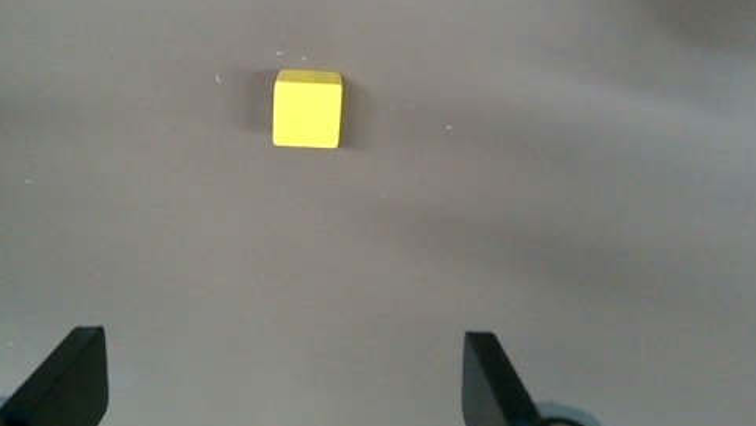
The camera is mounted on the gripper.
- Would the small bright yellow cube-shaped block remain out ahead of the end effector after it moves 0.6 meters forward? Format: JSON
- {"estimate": false}
